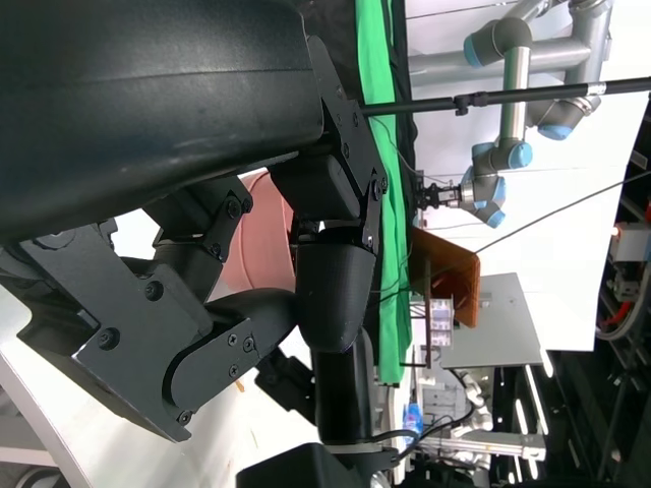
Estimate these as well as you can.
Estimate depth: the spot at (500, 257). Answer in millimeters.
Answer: 2288 millimeters
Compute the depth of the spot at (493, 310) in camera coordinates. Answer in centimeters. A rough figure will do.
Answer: 165 centimeters
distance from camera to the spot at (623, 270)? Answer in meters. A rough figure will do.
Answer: 3.73 meters
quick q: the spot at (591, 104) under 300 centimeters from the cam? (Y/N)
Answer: Y
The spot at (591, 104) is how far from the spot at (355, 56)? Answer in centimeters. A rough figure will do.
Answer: 130 centimeters
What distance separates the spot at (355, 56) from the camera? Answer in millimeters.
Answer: 797 millimeters
